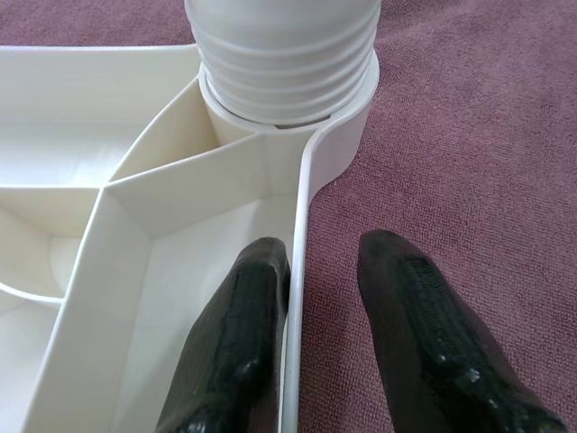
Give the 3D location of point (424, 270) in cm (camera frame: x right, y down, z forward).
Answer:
(2.9, 1.2, 7.9)

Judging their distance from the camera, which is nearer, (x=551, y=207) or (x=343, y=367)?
(x=343, y=367)

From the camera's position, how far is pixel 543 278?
0.10m

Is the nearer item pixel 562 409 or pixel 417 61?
pixel 562 409

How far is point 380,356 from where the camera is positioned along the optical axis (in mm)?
82

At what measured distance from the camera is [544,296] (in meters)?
0.10

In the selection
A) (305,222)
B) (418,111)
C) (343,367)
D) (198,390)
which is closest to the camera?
(198,390)

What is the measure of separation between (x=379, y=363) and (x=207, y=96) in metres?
0.09

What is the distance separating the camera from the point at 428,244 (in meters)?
0.10

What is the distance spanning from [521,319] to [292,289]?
0.06 meters

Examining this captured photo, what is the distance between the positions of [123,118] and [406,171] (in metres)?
0.11

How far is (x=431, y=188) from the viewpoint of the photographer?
0.392ft

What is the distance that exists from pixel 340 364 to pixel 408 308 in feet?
0.07

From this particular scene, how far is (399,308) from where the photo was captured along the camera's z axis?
6.7 cm

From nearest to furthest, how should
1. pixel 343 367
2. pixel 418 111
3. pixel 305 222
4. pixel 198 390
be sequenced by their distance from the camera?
pixel 198 390, pixel 343 367, pixel 305 222, pixel 418 111

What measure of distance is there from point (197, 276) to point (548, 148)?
0.13m

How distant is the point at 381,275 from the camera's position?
0.08 metres

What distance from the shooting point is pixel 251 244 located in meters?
0.11

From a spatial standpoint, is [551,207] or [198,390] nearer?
[198,390]

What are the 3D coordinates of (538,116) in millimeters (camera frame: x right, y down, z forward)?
(90, -36, 133)

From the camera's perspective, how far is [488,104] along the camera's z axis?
0.14 m

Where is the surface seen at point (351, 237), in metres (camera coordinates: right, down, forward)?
(0.016, 0.006, 0.102)

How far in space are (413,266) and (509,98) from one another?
98 millimetres
